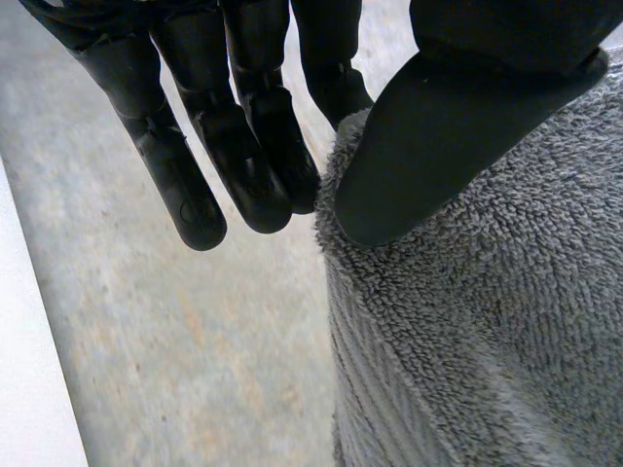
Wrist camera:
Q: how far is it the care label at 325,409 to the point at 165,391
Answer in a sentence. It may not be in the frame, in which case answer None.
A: None
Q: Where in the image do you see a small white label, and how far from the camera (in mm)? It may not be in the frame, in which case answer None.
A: None
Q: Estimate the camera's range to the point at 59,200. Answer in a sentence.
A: Relative to the camera, the point at 59,200 sits at a depth of 735 mm.
